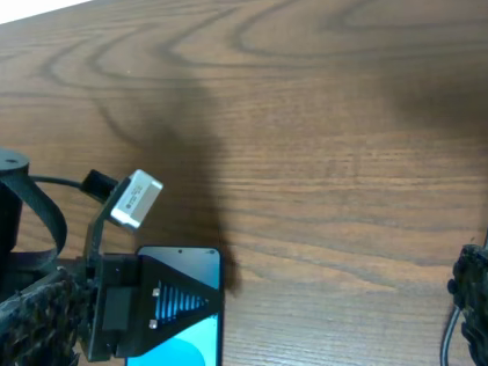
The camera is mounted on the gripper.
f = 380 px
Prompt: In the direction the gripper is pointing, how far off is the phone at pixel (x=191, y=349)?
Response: 0.149 meters.

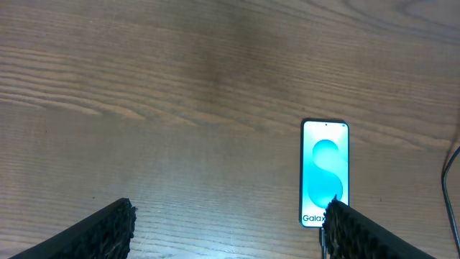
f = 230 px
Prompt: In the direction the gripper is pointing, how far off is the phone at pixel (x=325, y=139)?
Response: 0.240 meters.

